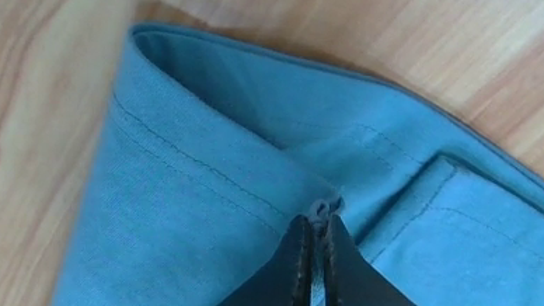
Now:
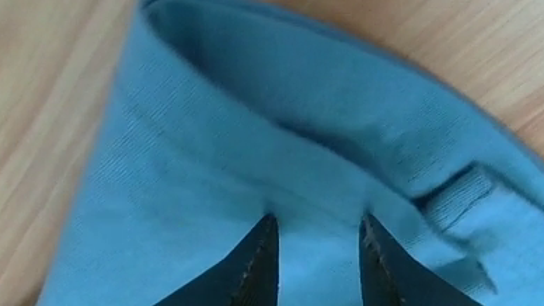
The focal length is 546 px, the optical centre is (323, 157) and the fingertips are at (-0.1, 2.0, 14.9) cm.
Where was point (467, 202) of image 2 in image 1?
[436, 186]
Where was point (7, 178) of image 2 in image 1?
[63, 198]
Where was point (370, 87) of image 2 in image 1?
[348, 100]
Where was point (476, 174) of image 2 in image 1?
[440, 162]
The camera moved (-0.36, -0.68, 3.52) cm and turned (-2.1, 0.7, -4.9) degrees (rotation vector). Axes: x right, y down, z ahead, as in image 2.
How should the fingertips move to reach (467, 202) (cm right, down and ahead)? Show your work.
In image 1: (436, 186)
Lens distortion: small
Corrected for the turn = (436, 186) rotated by (2.1, -0.7, 4.9) degrees = (427, 175)
Parallax in x = 427 - 467 = -40 px
Pixels from centre = 427 - 323 = 104 px
Depth = (focal length * move right - pixels from centre * move ahead) / parallax = (546 * (-0.36) - 104 * 3.52) / (-40) = (-196.56 - 366.08) / (-40) = -562.64 / (-40) = 14.1 cm
Right of the camera = (x - centre x) * depth / focal length = (467 - 323) * 14.1 / 546 = 3.7 cm
Down from the camera = (y - centre y) * depth / focal length = (202 - 157) * 14.1 / 546 = 1.2 cm
From the fingertips = (right, down, depth) - fingertips = (3.7, 1.2, 14.1) - (-0.1, 2.0, 14.9) = (3.8, -0.8, -0.8) cm
Between the fingers? maybe
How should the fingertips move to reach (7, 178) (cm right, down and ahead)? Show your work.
In image 1: (63, 198)
Lens distortion: small
Corrected for the turn = (63, 198) rotated by (2.1, -0.7, 4.9) degrees = (53, 155)
Parallax in x = 53 - 7 = 46 px
Pixels from centre = 53 - 323 = -270 px
Depth = (focal length * move right - pixels from centre * move ahead) / parallax = (546 * (-0.36) - (-270) * 3.52) / 46 = (-196.56 - (-950.4)) / 46 = 753.84 / 46 = 16.4 cm
Right of the camera = (x - centre x) * depth / focal length = (7 - 323) * 16.4 / 546 = -9.5 cm
Down from the camera = (y - centre y) * depth / focal length = (178 - 157) * 16.4 / 546 = 0.6 cm
From the fingertips = (right, down, depth) - fingertips = (-9.5, 0.6, 16.4) - (-0.1, 2.0, 14.9) = (-9.4, -1.4, 1.5) cm
Between the fingers? no
